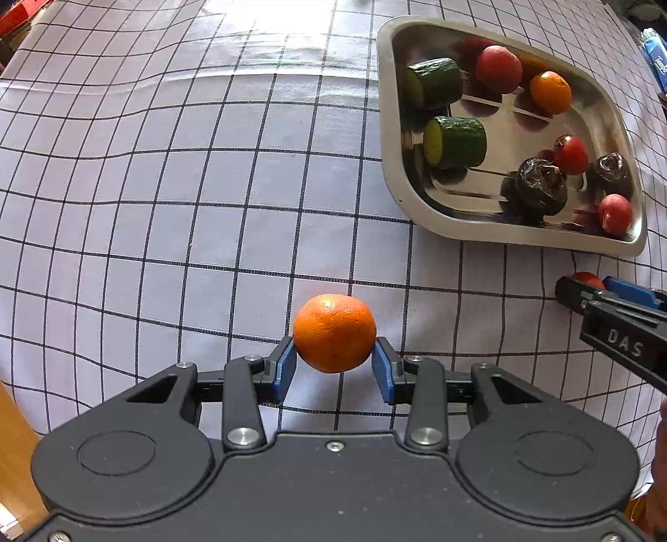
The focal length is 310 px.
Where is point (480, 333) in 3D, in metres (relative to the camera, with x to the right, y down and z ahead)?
(0.096, 0.040, 0.189)

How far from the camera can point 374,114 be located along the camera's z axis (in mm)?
203

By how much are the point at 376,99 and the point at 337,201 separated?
0.089 metres

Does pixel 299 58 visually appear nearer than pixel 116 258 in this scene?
No

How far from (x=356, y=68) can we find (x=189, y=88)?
138 mm

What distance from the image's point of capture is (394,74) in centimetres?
17.1

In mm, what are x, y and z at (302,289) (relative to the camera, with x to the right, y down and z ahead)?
(-21, 10, 188)

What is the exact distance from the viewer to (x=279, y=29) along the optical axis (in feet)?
0.691

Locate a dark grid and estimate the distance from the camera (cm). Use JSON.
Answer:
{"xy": [166, 208], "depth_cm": 19.1}

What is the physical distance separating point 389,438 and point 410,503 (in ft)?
0.061

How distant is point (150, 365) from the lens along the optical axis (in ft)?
0.586

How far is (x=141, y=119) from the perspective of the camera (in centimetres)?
19.8

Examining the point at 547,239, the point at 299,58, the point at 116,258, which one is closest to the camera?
the point at 547,239

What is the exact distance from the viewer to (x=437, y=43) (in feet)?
0.633

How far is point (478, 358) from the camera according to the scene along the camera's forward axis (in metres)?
0.187

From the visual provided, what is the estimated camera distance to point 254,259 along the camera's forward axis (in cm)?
18.9

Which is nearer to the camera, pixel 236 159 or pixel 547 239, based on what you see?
pixel 547 239

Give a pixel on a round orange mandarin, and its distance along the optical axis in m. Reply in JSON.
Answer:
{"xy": [334, 332], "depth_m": 0.139}

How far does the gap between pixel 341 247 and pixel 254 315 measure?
6.9cm
